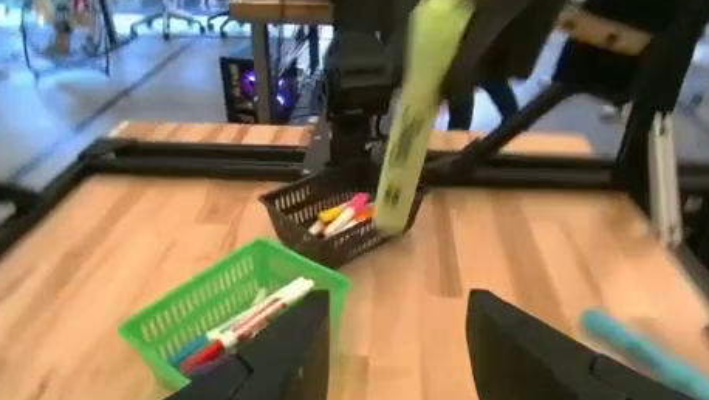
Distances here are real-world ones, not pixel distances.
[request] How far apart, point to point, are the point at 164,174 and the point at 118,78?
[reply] 359.7 centimetres
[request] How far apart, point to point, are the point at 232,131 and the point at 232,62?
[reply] 186.9 centimetres
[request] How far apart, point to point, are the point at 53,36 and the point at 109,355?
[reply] 449.4 centimetres
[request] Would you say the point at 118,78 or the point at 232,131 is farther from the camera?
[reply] the point at 118,78
